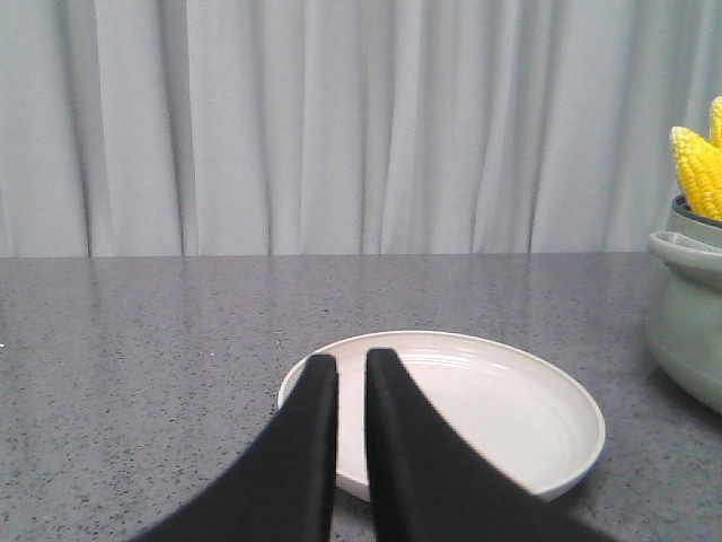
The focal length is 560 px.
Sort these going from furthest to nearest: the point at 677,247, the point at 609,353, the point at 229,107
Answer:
the point at 229,107 > the point at 609,353 > the point at 677,247

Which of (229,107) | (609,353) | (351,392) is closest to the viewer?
(351,392)

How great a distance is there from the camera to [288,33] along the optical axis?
724mm

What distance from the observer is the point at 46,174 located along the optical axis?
742 millimetres

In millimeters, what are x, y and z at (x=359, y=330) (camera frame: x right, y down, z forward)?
(10, 79, 533)

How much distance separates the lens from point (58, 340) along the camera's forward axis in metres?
0.510

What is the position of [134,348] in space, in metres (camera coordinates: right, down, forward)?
(-0.188, 0.088, 0.494)

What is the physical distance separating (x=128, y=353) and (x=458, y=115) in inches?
20.51

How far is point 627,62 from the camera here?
2.465 feet

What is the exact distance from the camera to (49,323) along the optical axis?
0.550m

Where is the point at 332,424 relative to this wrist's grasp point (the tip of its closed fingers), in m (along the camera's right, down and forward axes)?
(-0.003, 0.001, -0.022)

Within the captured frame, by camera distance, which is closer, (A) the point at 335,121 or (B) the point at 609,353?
(B) the point at 609,353

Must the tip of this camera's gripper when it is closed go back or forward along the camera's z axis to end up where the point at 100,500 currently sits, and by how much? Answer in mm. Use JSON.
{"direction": "forward", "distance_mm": 188}

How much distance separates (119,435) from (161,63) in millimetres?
506

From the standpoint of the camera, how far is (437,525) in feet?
0.201

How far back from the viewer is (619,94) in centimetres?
75.7

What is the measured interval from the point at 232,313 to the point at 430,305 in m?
0.208

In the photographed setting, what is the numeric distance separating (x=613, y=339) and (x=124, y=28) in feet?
2.142

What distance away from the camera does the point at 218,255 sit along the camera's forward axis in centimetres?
78.1

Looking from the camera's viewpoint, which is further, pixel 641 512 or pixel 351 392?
pixel 351 392

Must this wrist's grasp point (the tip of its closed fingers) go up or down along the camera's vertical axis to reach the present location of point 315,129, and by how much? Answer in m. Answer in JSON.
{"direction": "up", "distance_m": 0.186}

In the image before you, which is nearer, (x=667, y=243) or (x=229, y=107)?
(x=667, y=243)

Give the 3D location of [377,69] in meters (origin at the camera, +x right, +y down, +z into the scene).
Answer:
(0.038, -0.236, 0.747)

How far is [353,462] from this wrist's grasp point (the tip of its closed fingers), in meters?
0.224

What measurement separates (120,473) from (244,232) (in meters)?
0.474

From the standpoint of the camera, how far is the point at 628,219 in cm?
82.1

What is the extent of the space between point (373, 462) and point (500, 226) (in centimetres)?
72.7
